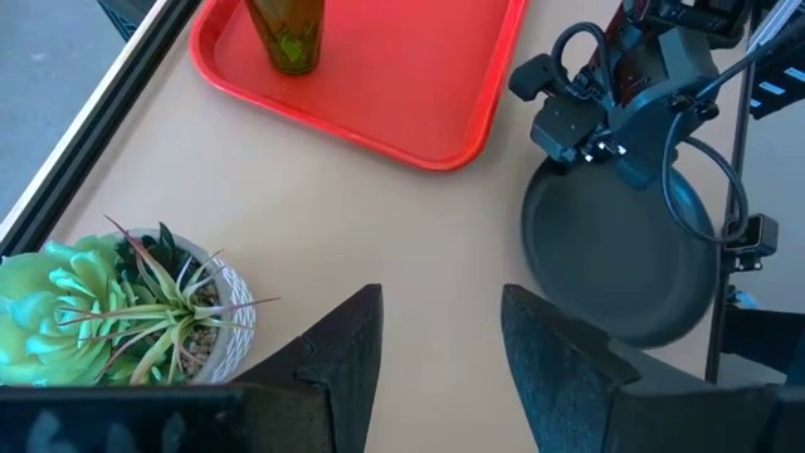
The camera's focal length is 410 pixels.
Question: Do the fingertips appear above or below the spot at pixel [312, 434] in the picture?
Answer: Above

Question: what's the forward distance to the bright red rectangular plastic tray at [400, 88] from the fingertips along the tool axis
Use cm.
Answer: 43.3

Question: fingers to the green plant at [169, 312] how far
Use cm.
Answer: 21.3

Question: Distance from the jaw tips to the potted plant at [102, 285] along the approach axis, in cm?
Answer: 12.9

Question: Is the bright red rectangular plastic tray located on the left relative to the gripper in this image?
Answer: Yes

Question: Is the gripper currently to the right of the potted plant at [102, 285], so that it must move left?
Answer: Yes

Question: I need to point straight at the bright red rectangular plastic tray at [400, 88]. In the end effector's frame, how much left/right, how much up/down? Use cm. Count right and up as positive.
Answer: [-1.8, 5.0]

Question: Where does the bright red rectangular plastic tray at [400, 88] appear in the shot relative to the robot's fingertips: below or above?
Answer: Above

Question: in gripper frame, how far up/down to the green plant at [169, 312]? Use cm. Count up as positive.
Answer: -7.7

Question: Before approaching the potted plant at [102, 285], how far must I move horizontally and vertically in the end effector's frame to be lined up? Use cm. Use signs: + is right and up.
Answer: [-20.1, -6.2]

